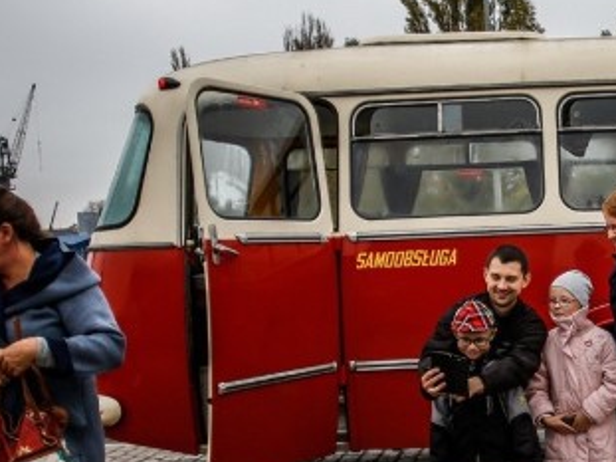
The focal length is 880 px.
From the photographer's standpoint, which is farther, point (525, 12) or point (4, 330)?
point (525, 12)

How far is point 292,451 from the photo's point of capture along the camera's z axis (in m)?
5.27

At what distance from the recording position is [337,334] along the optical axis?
5.55 meters

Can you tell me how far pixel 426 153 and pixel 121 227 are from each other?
1867 millimetres

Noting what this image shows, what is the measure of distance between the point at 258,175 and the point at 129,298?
1.02 m

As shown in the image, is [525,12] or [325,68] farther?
[525,12]

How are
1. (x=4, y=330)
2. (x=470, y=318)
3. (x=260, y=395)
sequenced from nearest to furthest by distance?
(x=4, y=330) < (x=470, y=318) < (x=260, y=395)

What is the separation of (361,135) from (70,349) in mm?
2891

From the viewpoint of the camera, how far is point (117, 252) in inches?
219

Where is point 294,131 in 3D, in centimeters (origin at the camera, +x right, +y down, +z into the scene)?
(-6, -61, 566)

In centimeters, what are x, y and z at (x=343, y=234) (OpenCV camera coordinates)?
(23, 3, 561)

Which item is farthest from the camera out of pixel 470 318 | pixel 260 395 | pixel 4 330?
pixel 260 395

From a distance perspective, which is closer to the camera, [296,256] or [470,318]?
[470,318]

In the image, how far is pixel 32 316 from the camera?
3.30 m

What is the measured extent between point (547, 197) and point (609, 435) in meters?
1.85

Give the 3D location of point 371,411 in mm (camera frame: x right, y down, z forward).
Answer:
(392, 1114, 5483)

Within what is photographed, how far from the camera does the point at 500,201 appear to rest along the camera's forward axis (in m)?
5.46

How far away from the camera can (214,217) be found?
516 centimetres

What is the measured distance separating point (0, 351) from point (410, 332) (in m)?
2.80

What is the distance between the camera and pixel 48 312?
3.30 m

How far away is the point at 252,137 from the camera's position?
5.56 m

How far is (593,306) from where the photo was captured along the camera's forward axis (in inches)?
204

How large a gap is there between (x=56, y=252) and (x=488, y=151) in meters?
2.96
